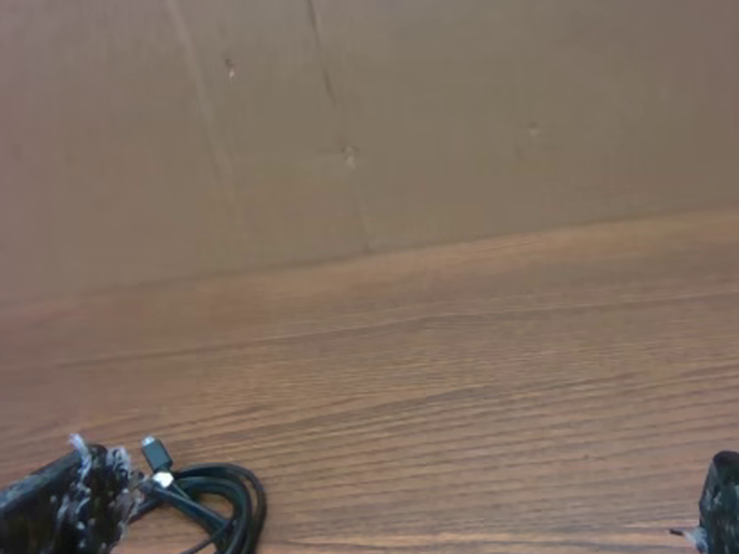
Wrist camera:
Q: depth check: the surface at [87, 441] beyond the surface at [254, 236]? True or false?
A: false
Q: Which is more close to camera, the surface at [612, 342] or the surface at [45, 160]? Answer in a sentence.
A: The surface at [612, 342] is closest.
Q: Give me the range from the camera to the surface at [243, 272]. No need to be exact. Answer in a sentence.
A: I'd say 70 centimeters.
Q: Let me know the depth of the surface at [473, 35]. No need to be exact. Tell me briefly.
A: Close to 54 centimeters.
Q: Distance of the surface at [114, 169] from the lens? No need to be exact. Answer in a sentence.
A: I'd estimate 68 centimeters.
